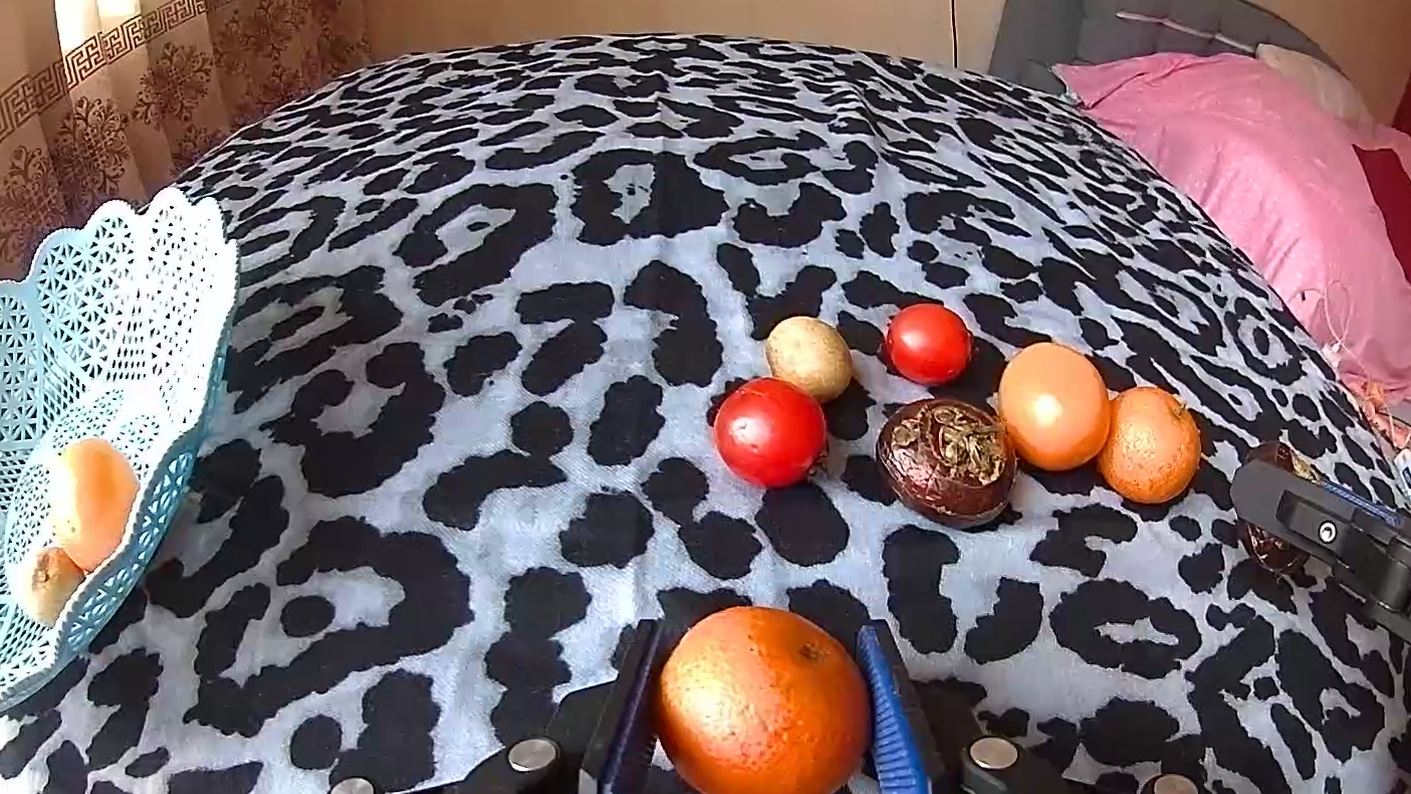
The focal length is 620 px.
Sorting objects by depth in ascending order, with depth measured from the camera, which comes first, the orange-coloured fruit at <761, 698> or the orange fruit at <1051, 389>?
the orange-coloured fruit
The orange fruit at <1051, 389> lands on which side, right or left, if the image is flipped side-to-side?
left
If the robot kept only the right half of the image, would the dark brown fruit at <945, 457> still be visible?
yes
If someone named the wrong side of the orange-coloured fruit at <761, 698> for the orange fruit at <1051, 389> from the camera's view, which side would the error say: right or left?
left
